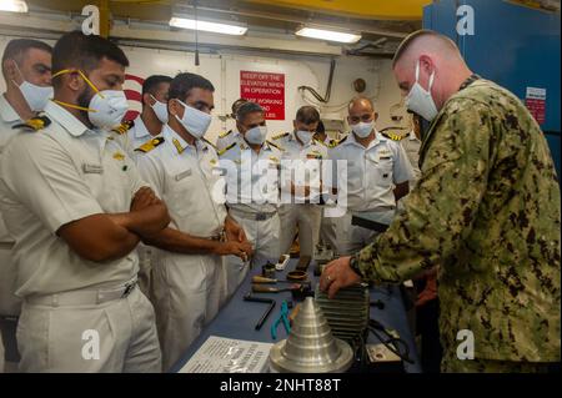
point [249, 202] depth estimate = 2.90 metres.
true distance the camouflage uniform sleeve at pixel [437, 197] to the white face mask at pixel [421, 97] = 0.37 metres.
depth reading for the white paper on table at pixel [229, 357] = 1.20 metres.
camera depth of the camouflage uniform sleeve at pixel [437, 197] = 1.04 metres.
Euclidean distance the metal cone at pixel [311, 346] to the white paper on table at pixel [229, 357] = 0.29 metres.
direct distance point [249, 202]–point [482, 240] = 1.93 metres.
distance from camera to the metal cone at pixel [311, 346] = 1.01 metres.
